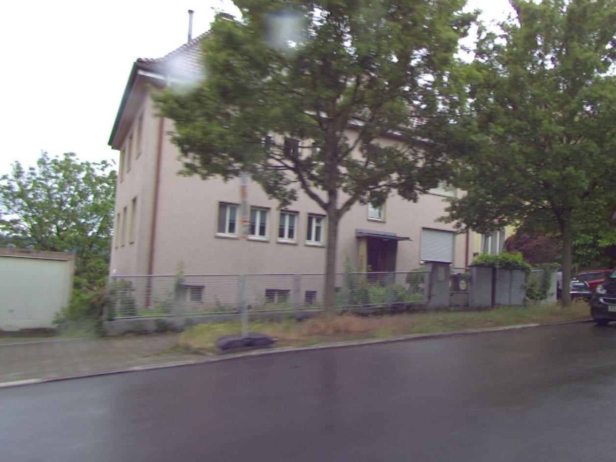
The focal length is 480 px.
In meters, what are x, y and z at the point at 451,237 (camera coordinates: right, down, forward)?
(6.51, 0.30, 21.66)

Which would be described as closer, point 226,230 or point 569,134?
point 569,134

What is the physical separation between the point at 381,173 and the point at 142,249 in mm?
8875

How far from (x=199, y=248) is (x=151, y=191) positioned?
92.3 inches

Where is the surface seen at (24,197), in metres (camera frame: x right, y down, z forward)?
(-18.52, -2.11, 32.06)

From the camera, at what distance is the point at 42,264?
48.8ft

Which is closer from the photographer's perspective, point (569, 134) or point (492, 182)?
point (492, 182)

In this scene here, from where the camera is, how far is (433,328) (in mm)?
8857

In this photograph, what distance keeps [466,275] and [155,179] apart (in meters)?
10.6

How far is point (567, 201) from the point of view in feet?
36.7

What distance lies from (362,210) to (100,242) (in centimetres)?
2180

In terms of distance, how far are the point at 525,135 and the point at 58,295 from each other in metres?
14.0

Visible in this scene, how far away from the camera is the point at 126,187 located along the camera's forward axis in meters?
19.4

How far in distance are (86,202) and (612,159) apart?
100 feet

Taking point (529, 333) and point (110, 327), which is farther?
point (110, 327)

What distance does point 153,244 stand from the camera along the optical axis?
15.8 m

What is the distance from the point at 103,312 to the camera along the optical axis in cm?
1031

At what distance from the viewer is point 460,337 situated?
832 cm

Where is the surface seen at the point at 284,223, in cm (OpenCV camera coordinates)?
(-87, -28, 1813)

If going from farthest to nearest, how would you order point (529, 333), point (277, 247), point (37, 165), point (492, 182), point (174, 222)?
point (37, 165)
point (277, 247)
point (174, 222)
point (492, 182)
point (529, 333)

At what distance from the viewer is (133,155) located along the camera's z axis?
702 inches

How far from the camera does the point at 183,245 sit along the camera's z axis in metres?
16.2

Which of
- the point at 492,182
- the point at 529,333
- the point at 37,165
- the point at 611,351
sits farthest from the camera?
the point at 37,165
